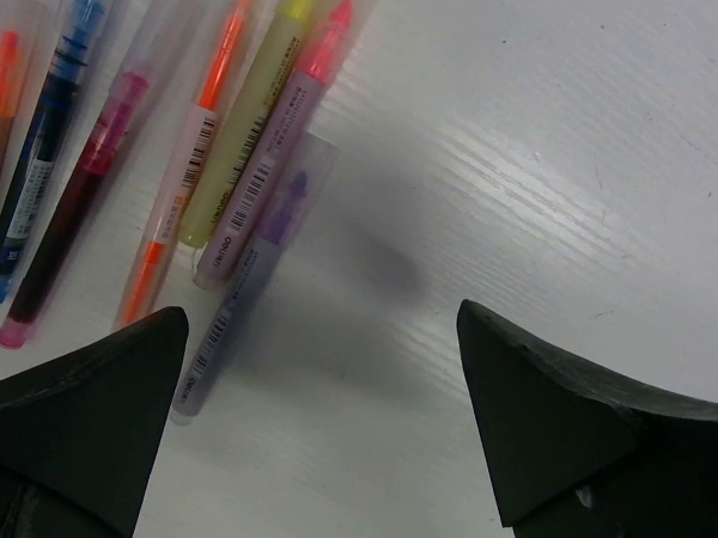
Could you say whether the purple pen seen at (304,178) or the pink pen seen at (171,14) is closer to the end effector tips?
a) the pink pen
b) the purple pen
b
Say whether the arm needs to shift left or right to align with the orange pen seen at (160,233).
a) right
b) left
b
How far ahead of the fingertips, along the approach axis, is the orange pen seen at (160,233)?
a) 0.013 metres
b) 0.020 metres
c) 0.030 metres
c
